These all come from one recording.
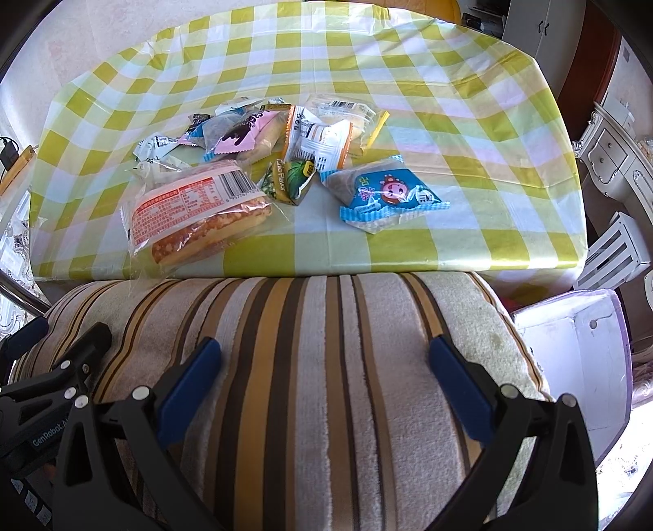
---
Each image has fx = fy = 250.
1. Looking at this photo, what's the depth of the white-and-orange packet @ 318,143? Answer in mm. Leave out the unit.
199
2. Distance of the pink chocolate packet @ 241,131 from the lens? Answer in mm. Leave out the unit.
191
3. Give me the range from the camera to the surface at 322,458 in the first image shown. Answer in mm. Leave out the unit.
72
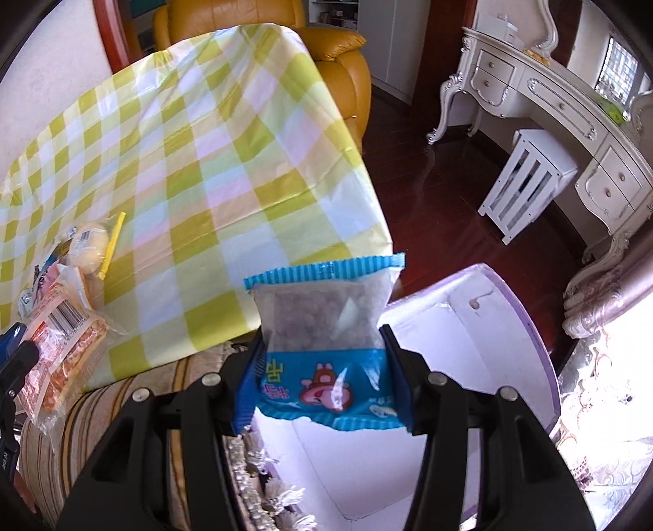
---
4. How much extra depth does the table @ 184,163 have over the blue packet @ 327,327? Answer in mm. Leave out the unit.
209
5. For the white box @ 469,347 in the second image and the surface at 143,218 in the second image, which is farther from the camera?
white box @ 469,347 in the second image
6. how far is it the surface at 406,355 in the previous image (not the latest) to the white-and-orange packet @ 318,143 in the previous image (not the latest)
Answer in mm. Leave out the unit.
179
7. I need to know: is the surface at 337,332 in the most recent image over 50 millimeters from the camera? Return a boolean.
True
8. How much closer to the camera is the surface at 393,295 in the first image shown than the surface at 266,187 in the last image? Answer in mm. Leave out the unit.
133
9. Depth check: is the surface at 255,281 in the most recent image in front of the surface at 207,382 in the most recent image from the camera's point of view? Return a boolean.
False
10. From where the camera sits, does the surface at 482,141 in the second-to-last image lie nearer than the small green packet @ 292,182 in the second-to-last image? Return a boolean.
False
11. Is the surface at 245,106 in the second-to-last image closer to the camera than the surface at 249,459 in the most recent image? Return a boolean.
False
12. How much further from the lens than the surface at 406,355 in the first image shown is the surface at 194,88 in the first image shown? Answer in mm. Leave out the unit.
255
